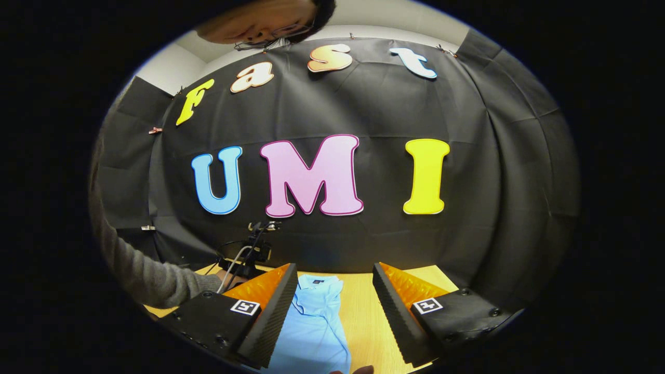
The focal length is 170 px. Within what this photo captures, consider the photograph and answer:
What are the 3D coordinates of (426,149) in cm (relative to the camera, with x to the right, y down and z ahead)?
(33.0, -16.8, 50.0)

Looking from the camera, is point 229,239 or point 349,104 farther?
point 229,239

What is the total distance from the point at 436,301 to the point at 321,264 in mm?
647

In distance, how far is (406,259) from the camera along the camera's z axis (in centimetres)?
58.8

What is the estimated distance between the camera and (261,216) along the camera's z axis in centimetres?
59.4

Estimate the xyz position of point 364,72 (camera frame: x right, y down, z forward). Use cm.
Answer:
(12.9, -54.4, 49.7)

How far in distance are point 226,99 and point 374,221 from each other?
900mm

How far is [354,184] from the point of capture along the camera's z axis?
549 millimetres

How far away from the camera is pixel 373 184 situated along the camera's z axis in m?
0.545

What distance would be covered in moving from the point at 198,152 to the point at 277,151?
1.426 feet

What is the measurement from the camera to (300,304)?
0.391 meters

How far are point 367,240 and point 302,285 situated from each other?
329 mm

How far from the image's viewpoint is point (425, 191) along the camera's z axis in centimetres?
52.5

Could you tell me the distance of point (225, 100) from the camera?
551mm

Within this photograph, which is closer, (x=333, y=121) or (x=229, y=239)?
(x=333, y=121)

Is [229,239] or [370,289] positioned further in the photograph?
[229,239]

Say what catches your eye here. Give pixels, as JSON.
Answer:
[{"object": "grey sleeve", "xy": [150, 275]}, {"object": "shirt", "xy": [317, 322]}]

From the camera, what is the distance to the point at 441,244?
553 mm
